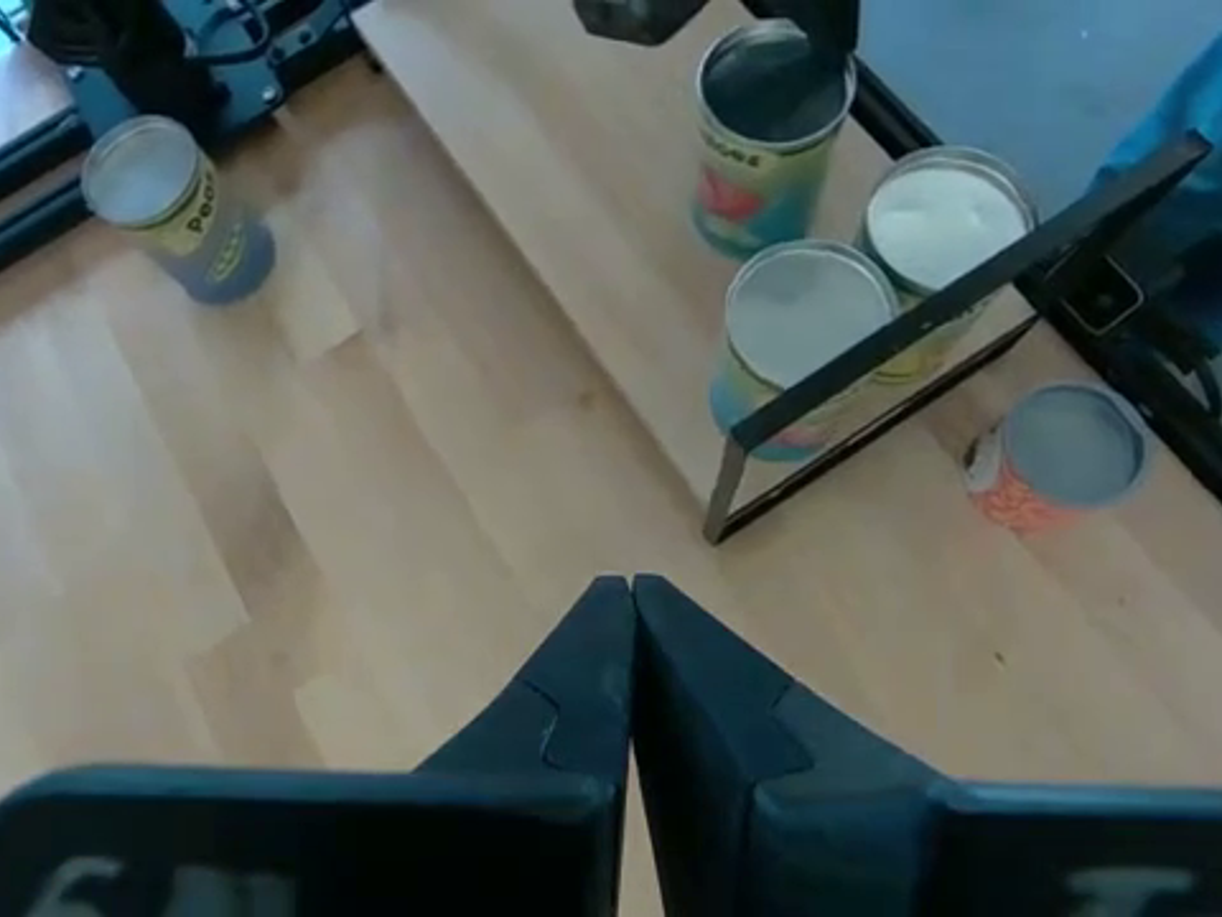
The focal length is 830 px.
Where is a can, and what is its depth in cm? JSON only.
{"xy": [775, 75], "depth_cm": 36.3}
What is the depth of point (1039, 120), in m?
1.40
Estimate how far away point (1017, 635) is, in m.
0.42
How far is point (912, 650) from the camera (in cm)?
42.3
